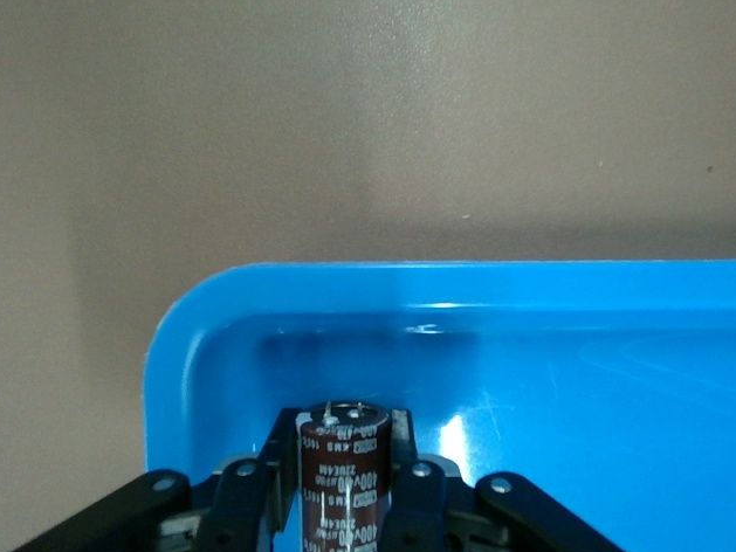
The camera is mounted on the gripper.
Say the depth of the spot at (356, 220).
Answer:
15.9 cm.
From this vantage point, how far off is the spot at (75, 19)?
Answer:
15.6 cm.
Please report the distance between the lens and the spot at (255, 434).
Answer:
15.6 cm.
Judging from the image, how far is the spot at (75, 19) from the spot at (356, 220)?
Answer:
11.8 cm.
